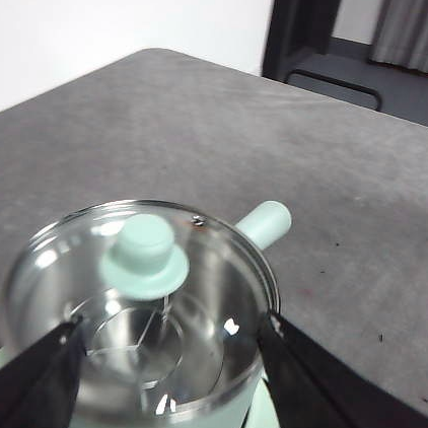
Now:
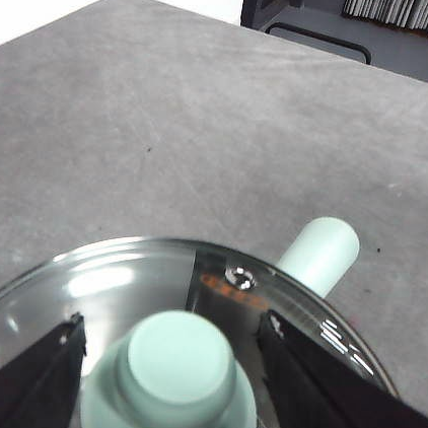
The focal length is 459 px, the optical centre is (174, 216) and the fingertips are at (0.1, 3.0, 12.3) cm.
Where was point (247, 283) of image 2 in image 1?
[200, 223]
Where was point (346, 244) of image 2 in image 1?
[281, 219]
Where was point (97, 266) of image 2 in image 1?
[116, 216]
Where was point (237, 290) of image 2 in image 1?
[194, 226]
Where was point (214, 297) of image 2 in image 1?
[183, 233]
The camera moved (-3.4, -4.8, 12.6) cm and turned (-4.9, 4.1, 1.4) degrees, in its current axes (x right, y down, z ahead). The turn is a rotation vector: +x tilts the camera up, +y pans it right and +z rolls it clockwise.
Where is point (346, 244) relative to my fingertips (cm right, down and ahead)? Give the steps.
In image 1: (281, 219)
Lens distortion: small
With the camera's turn undone = (281, 219) rotated by (4.9, -4.1, -1.4) degrees = (247, 178)
Disparity in x = 247 - 346 = -99 px
Pixels from centre = 247 - 174 = 73 px
Depth = (focal length * move right - pixels from centre * move ahead) / disparity = (459 * (-3.4) - 73 * 12.6) / (-99) = (-1560.6 - 919.8) / (-99) = -2480.4 / (-99) = 25.1 cm
Right of the camera = (x - centre x) * depth / focal length = (346 - 174) * 25.1 / 459 = 9.4 cm
Down from the camera = (y - centre y) * depth / focal length = (244 - 216) * 25.1 / 459 = 1.5 cm
Offset = (right, down, depth) - fingertips = (9.4, 1.5, 25.1) - (0.1, 3.0, 12.3) = (9.3, -1.5, 12.8) cm
Would closing now pinch that exact spot? no
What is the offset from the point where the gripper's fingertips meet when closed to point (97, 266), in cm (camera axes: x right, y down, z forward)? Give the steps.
In image 1: (116, 216)
Lens distortion: small
With the camera's turn undone = (116, 216) rotated by (4.9, -4.1, -1.4) degrees = (82, 178)
Disparity in y = 178 - 266 = -88 px
Pixels from centre = 178 - 216 = -38 px
Depth = (focal length * move down - pixels from centre * move ahead) / disparity = (459 * (-4.8) - (-38) * 12.6) / (-88) = (-2203.2 - (-478.8)) / (-88) = -1724.4 / (-88) = 19.6 cm
Right of the camera = (x - centre x) * depth / focal length = (97 - 174) * 19.6 / 459 = -3.3 cm
Down from the camera = (y - centre y) * depth / focal length = (266 - 216) * 19.6 / 459 = 2.1 cm
Offset = (right, down, depth) - fingertips = (-3.3, 2.1, 19.6) - (0.1, 3.0, 12.3) = (-3.4, -0.9, 7.3) cm
Would closing now pinch that exact spot? no
